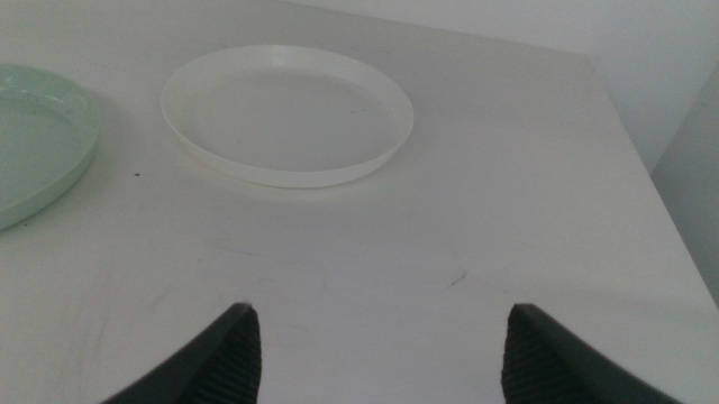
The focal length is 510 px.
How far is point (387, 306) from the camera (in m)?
0.281
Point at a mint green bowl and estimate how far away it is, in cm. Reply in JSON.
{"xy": [39, 139], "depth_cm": 34.2}
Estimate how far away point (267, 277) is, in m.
0.285
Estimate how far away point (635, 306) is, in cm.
30.5
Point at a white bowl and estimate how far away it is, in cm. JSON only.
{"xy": [289, 112], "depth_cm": 40.7}
